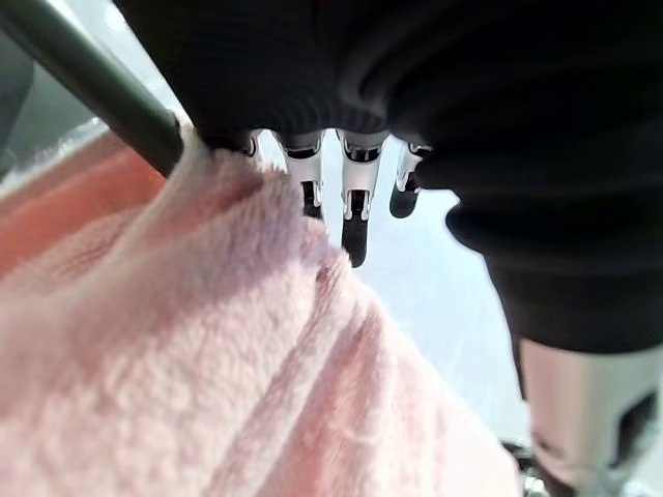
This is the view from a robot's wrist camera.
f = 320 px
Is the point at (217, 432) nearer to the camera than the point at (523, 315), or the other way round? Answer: The point at (523, 315), it seems.
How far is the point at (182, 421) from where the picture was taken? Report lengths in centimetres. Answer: Depth: 10.7 cm.
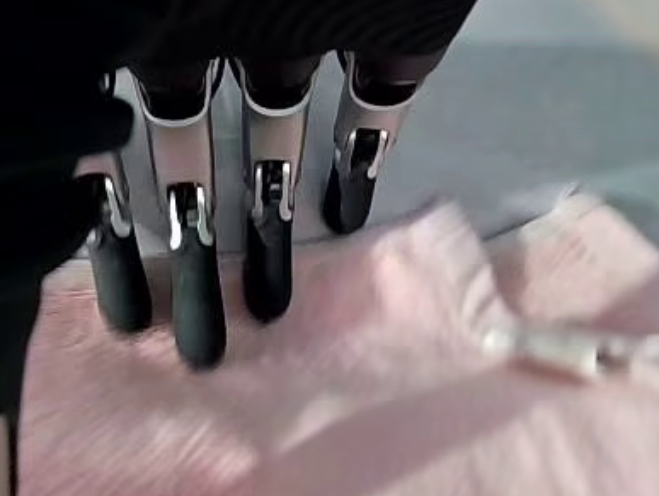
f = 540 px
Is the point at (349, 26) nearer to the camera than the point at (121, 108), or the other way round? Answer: The point at (121, 108), it seems.
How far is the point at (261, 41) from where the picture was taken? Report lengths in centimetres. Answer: Depth: 8.9 cm.
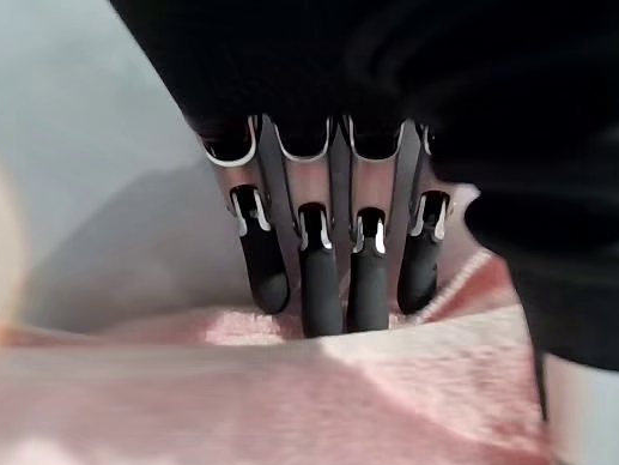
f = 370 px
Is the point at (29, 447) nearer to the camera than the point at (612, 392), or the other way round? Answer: The point at (612, 392), it seems.
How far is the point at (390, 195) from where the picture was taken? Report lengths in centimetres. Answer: Depth: 11.7 cm.
